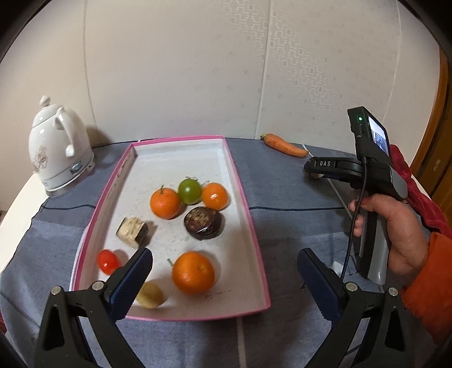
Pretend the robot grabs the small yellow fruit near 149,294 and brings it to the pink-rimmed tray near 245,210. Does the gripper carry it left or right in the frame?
right
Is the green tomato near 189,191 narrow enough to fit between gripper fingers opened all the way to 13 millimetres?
No.
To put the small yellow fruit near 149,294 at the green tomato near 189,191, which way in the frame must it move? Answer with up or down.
up
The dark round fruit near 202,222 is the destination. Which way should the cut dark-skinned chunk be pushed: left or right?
right
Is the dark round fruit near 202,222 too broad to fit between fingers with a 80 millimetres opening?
No.
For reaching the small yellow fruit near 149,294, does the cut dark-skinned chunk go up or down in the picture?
down
